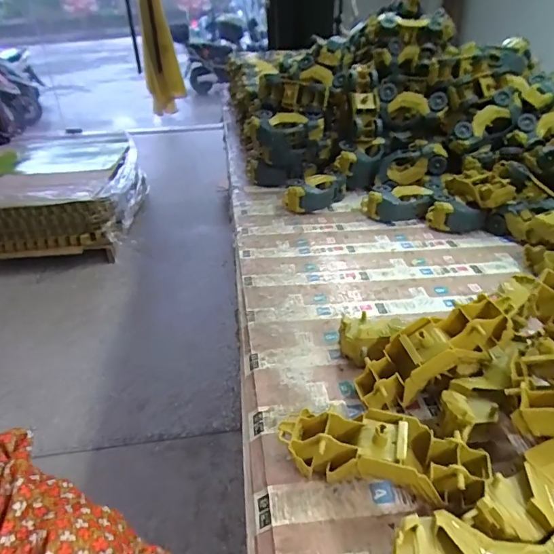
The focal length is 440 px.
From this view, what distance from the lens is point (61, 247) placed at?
244.3 centimetres

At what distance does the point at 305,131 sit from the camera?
3.474 ft

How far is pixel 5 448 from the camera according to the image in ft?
0.99

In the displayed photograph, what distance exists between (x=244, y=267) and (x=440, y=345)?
407mm

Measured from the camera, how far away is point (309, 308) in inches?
25.74

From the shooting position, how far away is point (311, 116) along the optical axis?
1063 millimetres

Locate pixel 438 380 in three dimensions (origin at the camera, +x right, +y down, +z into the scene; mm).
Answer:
(171, 109, 467)

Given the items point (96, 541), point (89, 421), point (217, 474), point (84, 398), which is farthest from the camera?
point (84, 398)

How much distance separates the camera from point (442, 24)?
1.11 m

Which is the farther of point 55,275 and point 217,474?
point 55,275

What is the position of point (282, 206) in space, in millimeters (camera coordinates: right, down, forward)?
(12, -159, 1003)

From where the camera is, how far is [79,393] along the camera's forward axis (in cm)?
168.3

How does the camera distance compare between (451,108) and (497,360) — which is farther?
(451,108)

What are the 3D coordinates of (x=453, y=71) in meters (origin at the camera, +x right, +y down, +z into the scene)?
(0.409, -0.477, 1.029)

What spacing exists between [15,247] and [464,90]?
2.38 m

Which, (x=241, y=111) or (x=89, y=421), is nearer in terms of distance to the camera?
(x=89, y=421)

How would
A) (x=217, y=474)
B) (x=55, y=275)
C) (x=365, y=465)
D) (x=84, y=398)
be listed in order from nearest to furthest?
1. (x=365, y=465)
2. (x=217, y=474)
3. (x=84, y=398)
4. (x=55, y=275)

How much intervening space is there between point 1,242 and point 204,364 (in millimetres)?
1581

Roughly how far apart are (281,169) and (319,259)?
39.7cm

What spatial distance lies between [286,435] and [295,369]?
13.0 cm

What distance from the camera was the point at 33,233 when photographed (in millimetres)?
2384

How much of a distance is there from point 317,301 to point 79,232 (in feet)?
7.27

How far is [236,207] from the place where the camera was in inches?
40.59
